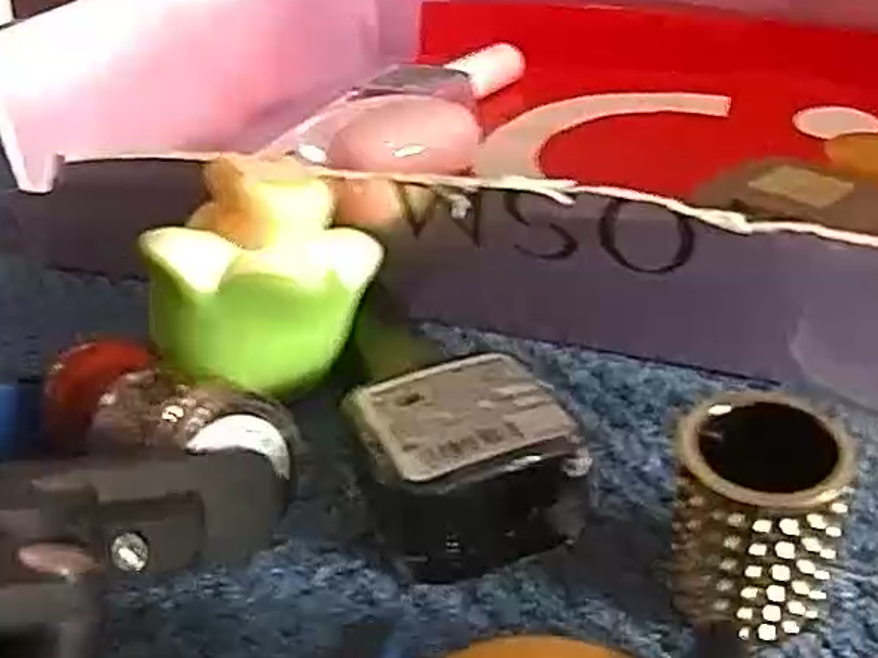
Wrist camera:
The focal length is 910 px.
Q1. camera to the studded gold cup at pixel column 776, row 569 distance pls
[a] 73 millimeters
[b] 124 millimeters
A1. b

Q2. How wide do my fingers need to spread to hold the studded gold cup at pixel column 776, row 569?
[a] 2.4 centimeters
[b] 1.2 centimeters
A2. a

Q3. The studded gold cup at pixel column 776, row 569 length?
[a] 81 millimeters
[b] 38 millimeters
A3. b

